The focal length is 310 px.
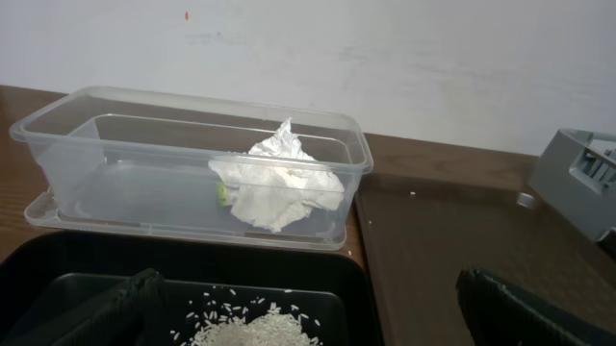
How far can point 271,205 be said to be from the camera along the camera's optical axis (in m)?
0.317

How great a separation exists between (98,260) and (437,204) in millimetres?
399

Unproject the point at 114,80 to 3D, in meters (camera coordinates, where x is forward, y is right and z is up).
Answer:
(0.552, -0.349, 0.166)

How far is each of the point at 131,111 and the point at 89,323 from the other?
0.378m

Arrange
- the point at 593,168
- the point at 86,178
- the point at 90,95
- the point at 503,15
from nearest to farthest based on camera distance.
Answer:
the point at 86,178
the point at 90,95
the point at 593,168
the point at 503,15

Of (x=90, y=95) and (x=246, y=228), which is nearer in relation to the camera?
(x=246, y=228)

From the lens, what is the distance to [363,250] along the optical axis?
0.344 m

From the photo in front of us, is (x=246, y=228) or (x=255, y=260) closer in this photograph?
(x=255, y=260)

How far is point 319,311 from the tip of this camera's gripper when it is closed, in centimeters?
19.3

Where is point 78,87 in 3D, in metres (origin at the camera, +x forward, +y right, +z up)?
(0.559, -0.419, 0.155)

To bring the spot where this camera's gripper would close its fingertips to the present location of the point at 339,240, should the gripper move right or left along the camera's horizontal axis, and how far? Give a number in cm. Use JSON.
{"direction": "right", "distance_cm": 3.2}

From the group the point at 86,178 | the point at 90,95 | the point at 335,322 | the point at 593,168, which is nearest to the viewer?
the point at 335,322

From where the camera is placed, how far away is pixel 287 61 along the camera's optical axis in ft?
1.762

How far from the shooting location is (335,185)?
0.997 feet

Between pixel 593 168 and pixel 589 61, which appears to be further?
pixel 589 61

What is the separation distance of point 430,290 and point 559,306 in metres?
0.135

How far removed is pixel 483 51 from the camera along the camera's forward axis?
534 mm

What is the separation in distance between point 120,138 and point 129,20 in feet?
0.773

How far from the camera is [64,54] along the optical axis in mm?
529

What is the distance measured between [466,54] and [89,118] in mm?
572

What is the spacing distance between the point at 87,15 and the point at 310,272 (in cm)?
54.7

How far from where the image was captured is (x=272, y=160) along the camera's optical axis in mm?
279

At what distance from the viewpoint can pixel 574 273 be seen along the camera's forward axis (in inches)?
14.07

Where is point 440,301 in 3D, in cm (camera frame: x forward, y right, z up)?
(29.6, 12.4, -12.2)

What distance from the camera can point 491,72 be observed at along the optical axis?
552 millimetres

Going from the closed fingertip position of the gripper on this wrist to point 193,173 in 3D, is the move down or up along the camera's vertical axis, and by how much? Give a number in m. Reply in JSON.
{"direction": "up", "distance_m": 0.034}

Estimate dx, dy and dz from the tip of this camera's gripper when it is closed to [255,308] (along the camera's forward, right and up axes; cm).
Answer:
(16.6, -4.5, -7.9)
